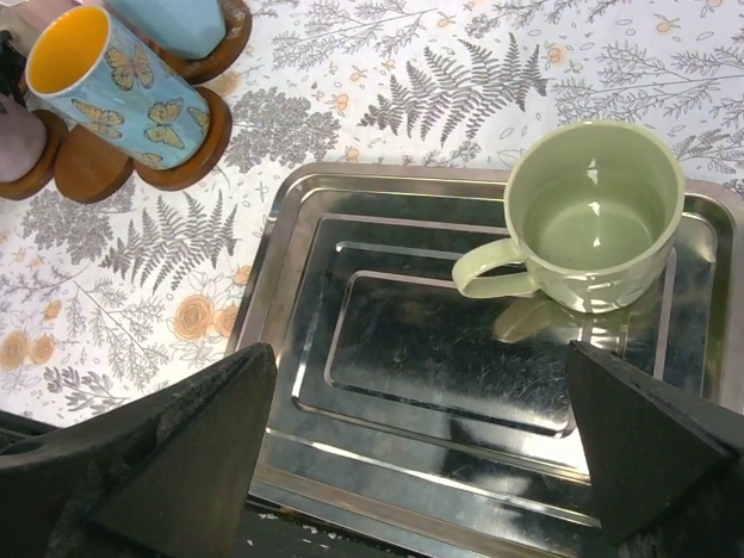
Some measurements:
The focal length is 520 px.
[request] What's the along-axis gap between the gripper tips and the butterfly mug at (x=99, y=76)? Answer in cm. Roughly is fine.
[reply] about 28 centimetres
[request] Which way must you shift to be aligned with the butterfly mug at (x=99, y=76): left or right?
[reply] left
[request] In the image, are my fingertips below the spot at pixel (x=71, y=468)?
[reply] no
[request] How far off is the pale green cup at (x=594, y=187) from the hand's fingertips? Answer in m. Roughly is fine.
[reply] about 0.22 metres
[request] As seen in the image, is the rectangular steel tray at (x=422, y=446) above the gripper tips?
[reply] no
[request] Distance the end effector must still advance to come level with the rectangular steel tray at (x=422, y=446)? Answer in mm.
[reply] about 58 millimetres
